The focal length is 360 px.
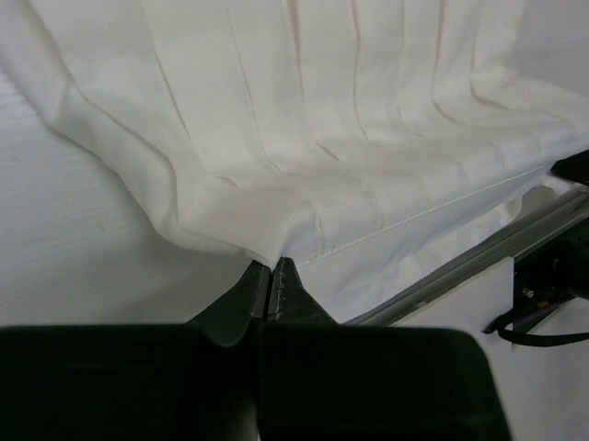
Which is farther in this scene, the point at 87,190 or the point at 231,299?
the point at 87,190

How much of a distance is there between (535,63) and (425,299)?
0.849ft

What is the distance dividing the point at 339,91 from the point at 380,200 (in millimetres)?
91

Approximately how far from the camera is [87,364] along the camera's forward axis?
3.2cm

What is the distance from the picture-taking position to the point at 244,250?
0.488 ft

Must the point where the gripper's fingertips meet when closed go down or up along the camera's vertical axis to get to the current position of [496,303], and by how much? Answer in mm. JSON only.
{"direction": "down", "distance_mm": 76}

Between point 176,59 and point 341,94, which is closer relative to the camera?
point 176,59

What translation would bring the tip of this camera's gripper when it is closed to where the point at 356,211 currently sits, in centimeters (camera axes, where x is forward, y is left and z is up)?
(4.4, -4.2, 2.3)

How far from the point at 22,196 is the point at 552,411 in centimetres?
75.4

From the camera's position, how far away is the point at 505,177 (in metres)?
0.259

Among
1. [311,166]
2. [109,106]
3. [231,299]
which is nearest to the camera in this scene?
[231,299]

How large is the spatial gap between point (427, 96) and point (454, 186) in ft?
0.320

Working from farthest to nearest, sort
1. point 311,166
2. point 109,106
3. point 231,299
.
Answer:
point 311,166 → point 109,106 → point 231,299

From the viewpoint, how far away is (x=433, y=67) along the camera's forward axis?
0.932 feet

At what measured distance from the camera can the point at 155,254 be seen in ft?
0.704

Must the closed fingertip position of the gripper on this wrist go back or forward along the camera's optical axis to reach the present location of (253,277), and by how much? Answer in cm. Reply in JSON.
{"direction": "back", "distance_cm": 3.3}

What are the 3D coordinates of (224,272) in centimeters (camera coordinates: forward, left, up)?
(23.9, 4.2, -3.2)

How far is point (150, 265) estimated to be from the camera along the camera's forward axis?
0.704ft

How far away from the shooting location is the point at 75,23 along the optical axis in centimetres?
16.8

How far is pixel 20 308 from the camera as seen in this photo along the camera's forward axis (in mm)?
186

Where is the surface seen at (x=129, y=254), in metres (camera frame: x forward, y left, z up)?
(0.207, 0.091, -0.017)

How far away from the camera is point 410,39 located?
264mm

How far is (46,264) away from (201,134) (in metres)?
0.107

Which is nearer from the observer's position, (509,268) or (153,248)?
(153,248)

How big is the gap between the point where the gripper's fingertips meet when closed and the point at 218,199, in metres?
0.065

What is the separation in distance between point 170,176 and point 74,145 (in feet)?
0.166

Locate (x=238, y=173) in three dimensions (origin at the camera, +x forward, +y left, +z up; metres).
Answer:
(0.214, 0.029, 0.030)
